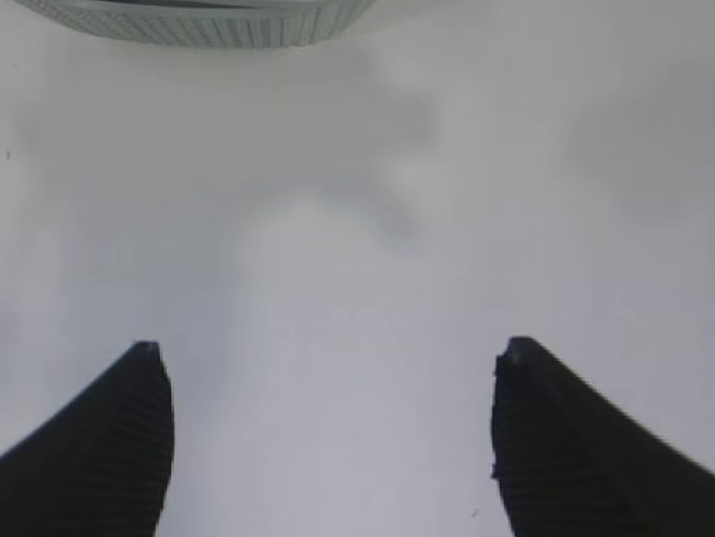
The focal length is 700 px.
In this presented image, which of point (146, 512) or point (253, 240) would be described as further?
point (253, 240)

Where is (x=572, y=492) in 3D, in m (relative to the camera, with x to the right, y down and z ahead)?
(0.026, 0.027, 0.090)

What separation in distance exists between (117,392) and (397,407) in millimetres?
204

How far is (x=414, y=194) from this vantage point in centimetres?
29.1

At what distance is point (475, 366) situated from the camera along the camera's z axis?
293 mm

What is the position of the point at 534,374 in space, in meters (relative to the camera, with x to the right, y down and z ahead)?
(0.025, 0.015, 0.103)

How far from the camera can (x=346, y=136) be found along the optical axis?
0.288 m

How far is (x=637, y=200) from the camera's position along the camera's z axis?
297 mm

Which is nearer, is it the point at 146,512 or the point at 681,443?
the point at 146,512

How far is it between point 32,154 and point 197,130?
6.7cm

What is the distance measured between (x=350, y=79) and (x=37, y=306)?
156 mm

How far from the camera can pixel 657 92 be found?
0.297m

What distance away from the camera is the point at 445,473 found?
293 mm

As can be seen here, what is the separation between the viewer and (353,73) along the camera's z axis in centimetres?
28.8

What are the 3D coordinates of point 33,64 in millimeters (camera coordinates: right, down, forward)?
(-132, -83, 277)

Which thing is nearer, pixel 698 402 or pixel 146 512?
pixel 146 512

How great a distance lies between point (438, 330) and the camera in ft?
0.958

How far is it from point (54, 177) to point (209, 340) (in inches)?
3.57

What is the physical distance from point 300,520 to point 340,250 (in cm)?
10.8

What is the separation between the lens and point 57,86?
0.913 ft

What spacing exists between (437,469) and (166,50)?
20.4 centimetres
